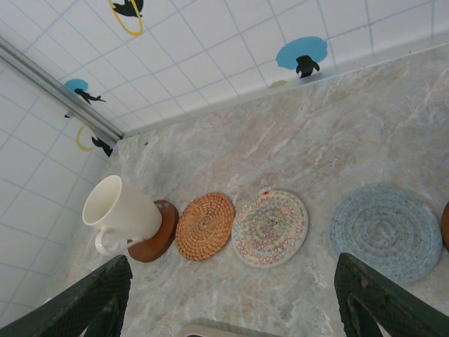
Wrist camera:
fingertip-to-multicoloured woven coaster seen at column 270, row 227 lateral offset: Right by 5.1cm.
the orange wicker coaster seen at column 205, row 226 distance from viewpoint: 41.5cm.
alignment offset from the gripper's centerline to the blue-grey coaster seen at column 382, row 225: Right by 15.7cm / down by 10.3cm.
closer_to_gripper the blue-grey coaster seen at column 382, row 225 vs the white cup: The blue-grey coaster.
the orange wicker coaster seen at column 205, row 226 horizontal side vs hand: Left.
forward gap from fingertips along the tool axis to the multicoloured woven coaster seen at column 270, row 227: 21.4cm.
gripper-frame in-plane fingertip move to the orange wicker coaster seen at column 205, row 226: Left by 3.9cm / down by 18.7cm.
